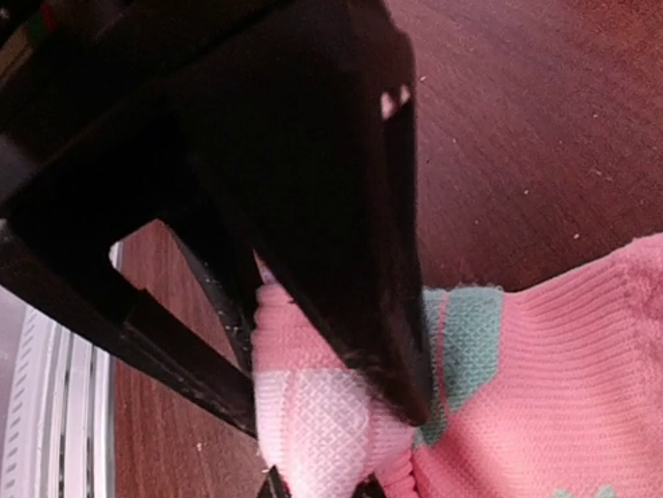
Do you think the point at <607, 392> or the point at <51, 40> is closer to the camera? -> Between the point at <607, 392> and the point at <51, 40>, the one that comes first in depth is the point at <51, 40>.
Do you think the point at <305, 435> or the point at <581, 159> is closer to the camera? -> Between the point at <305, 435> and the point at <581, 159>, the one that comes first in depth is the point at <305, 435>.
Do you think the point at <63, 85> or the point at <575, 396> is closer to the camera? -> Between the point at <63, 85> and the point at <575, 396>, the one that comes first in depth is the point at <63, 85>.
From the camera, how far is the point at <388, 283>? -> Along the camera's viewing axis, the point at <388, 283> is 62 millimeters out.
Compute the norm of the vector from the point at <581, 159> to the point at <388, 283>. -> Going straight from the point at <581, 159> to the point at <388, 283> covers 95 millimeters.
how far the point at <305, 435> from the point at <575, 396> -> The distance separating the point at <305, 435> and the point at <575, 396> is roughly 57 millimeters.
